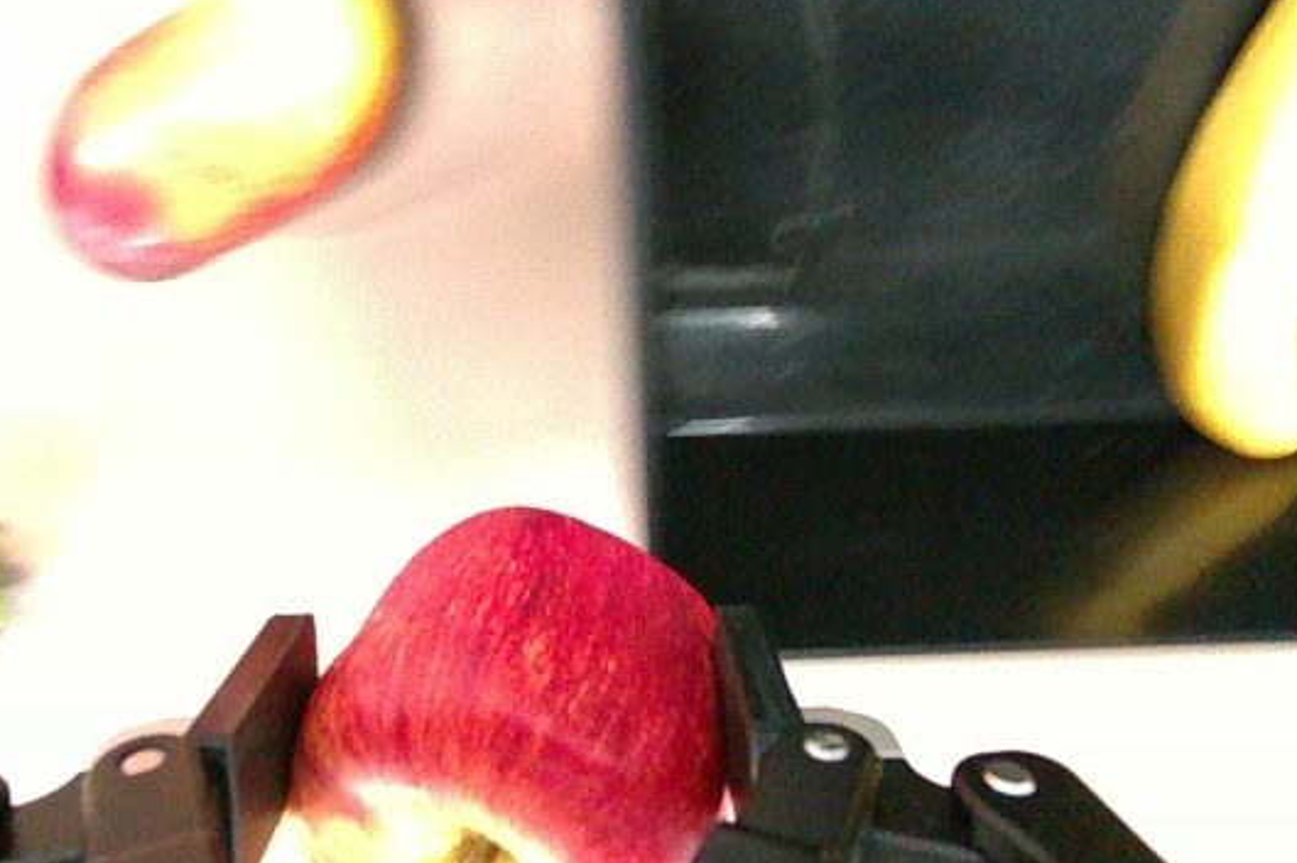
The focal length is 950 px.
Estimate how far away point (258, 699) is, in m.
0.130
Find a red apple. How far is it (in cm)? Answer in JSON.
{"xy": [521, 638], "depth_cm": 13.6}
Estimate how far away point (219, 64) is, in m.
0.241
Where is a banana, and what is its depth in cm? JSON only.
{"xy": [1244, 283], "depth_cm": 29.7}
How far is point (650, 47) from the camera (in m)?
0.286
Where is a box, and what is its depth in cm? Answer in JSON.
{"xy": [766, 356], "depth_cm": 34.4}
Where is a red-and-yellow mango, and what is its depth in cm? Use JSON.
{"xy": [221, 109], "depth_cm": 24.4}
